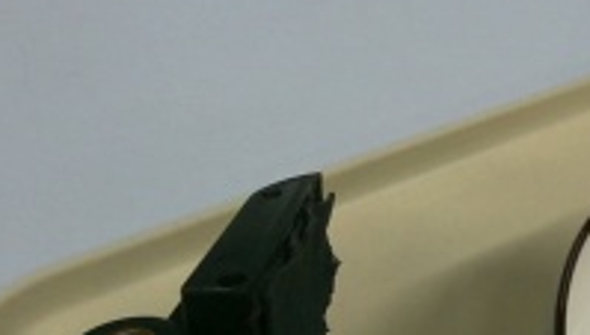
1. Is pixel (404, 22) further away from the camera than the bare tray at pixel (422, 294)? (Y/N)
Y
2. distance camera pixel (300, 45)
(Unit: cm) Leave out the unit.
25.2
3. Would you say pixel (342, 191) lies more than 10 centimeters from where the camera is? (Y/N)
Y
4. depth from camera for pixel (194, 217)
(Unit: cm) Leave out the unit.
18.8
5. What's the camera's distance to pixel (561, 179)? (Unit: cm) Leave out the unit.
20.9
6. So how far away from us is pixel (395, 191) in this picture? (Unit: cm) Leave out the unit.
20.6
